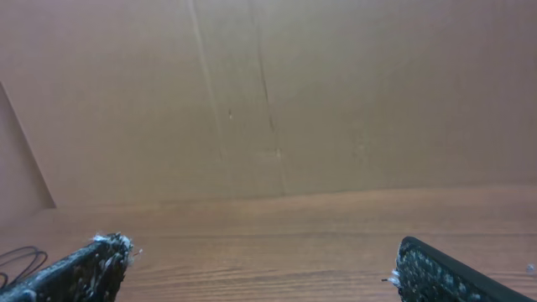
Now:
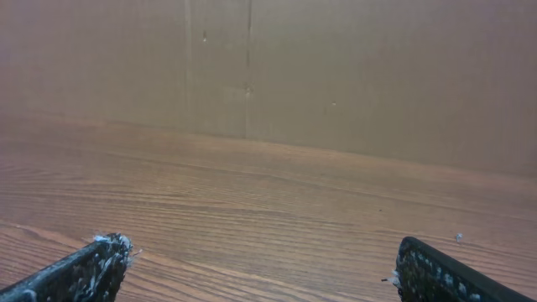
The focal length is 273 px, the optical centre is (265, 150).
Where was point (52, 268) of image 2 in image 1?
on the gripper
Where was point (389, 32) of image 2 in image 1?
[397, 72]
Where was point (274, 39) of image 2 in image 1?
[292, 103]
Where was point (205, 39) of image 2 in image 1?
[231, 116]
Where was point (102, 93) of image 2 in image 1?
[153, 180]
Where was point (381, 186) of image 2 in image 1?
[430, 222]
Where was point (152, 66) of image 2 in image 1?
[190, 149]
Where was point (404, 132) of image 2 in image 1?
[440, 159]
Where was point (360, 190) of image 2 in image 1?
[409, 231]
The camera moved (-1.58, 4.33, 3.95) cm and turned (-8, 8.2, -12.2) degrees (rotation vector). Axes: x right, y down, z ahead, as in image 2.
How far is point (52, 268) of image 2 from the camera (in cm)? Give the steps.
In image 1: it moves with the camera, so can't triangulate
Estimated depth: about 6.8 cm
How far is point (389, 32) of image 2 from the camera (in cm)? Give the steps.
In image 1: (397, 72)
Lens distortion: small
Without the rotation = (397, 72) rotated by (8, -8.2, 12.2) degrees = (373, 61)
Disparity in y = 61 - 32 = 29 px
Pixels from centre = 61 - 150 = -89 px
Depth = (focal length * move down - pixels from centre * move ahead) / disparity = (273 * 4.33 - (-89) * 3.95) / 29 = (1182.09 - (-351.55)) / 29 = 1533.64 / 29 = 52.9 cm
